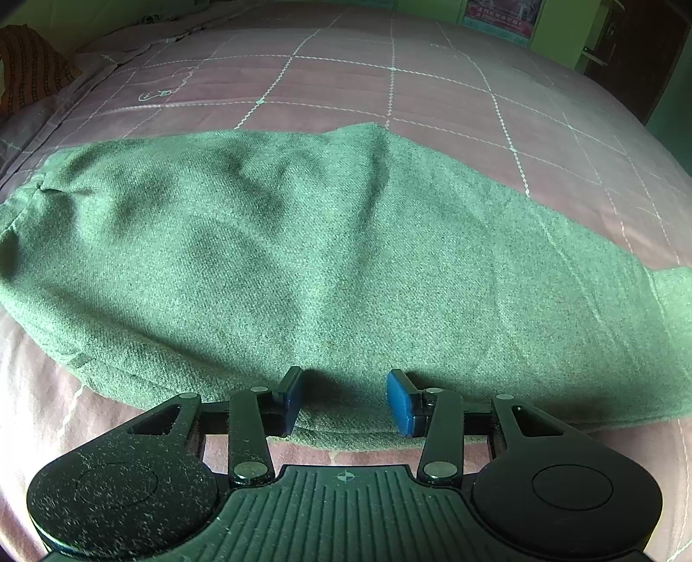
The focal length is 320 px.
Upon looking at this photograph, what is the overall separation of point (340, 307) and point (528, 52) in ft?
4.317

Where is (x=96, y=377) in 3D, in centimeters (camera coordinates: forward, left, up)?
(12.1, 13.0, -4.0)

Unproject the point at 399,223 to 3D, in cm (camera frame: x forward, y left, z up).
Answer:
(21.6, -3.3, 5.2)

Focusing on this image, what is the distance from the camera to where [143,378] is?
125 millimetres

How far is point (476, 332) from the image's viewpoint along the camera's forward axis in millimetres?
179

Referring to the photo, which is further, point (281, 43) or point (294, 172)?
point (281, 43)

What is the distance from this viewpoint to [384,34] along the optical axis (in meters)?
0.555

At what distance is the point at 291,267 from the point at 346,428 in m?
0.098

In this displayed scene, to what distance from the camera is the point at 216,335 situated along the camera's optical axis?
16.1 cm

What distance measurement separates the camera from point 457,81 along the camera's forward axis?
40.9 centimetres

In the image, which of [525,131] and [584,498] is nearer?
[584,498]

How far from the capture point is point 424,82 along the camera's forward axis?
0.384 m

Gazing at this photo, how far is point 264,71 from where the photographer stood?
0.365 meters

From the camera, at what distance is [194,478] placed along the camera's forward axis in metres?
0.053

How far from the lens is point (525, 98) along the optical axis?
43.1 cm

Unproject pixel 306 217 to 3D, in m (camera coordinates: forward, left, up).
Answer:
(0.210, 0.030, 0.055)

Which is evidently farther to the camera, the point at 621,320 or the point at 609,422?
the point at 621,320

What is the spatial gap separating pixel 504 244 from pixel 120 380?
26.0 cm

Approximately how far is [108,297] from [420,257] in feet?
0.666

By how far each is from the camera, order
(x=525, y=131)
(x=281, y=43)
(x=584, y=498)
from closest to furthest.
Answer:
(x=584, y=498), (x=525, y=131), (x=281, y=43)

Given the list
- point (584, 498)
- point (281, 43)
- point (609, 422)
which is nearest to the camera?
point (584, 498)

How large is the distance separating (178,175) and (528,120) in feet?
1.524

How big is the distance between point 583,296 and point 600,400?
8.4 centimetres
